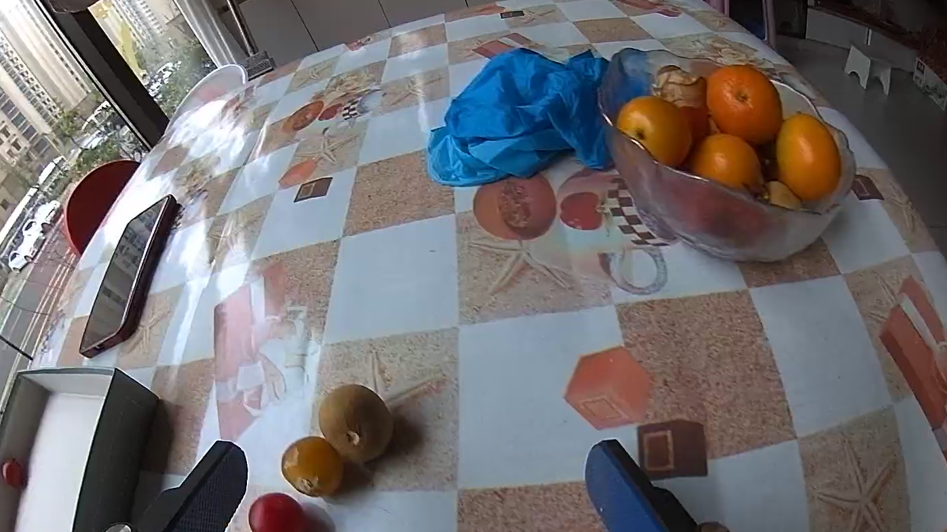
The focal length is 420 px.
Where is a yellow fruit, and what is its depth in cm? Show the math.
Position in the image: (355, 420)
Endpoints: (327, 393), (383, 449)
Apparent size = √((383 - 327)² + (449 - 393)²) = 79 px
True size ≈ 2.8 cm
Depth = focal length × true size / apparent size = 420 × 2.8 / 79 = 14.9 cm
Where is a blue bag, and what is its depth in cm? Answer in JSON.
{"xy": [528, 108], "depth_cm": 18.0}
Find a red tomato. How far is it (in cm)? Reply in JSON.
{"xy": [276, 518], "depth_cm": 13.2}
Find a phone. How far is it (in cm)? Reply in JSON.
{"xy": [121, 295], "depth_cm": 27.8}
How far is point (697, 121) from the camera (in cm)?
14.2
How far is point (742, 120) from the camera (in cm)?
12.2
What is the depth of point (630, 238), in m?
0.166
